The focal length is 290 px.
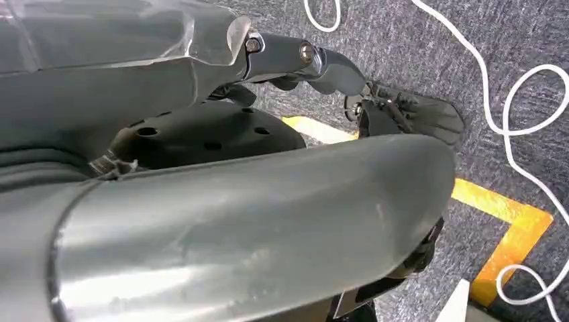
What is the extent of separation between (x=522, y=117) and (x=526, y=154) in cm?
6.5

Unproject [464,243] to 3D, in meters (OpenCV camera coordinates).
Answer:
(0.367, 0.169, 0.597)

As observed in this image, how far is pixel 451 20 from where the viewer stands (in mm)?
497

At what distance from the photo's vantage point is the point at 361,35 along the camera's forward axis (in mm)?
596

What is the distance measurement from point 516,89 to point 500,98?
0.96 inches

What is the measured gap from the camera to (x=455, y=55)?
51.0 centimetres

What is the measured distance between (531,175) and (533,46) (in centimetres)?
21.4

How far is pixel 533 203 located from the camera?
506 mm

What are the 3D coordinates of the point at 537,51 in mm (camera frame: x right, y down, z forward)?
(388, -174, 445)

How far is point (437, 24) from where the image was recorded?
512mm

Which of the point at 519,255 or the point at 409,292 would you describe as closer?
the point at 519,255

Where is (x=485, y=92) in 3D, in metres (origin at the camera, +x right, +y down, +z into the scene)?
(0.343, -0.123, 0.497)

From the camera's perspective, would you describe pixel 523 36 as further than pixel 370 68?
No

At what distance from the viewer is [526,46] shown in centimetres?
45.1

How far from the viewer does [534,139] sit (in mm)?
478

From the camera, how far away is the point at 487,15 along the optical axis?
46.7cm

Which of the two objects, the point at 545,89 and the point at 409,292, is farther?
the point at 409,292

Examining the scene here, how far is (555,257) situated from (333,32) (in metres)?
0.609

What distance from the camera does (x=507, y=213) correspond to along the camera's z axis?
533mm

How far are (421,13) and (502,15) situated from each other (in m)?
0.125

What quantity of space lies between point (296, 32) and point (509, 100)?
0.458m
